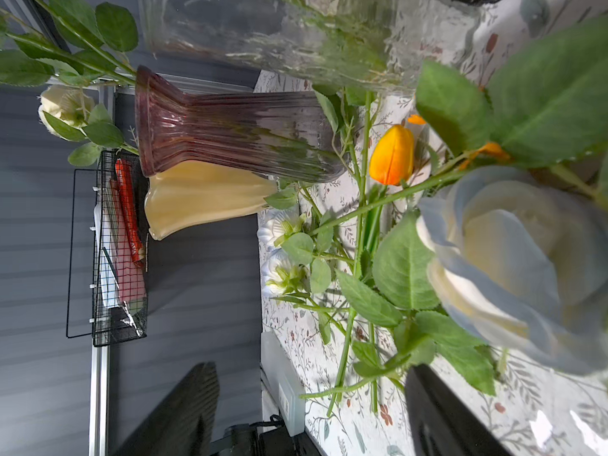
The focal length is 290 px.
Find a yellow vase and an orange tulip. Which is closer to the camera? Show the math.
Yellow vase: pixel (199, 192), depth ≈ 43.2 cm
Orange tulip: pixel (392, 157), depth ≈ 23.1 cm
Depths: 23.1 < 43.2
Closer: orange tulip
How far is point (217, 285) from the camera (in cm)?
77.1
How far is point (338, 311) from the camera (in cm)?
37.1
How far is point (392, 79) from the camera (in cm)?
20.3
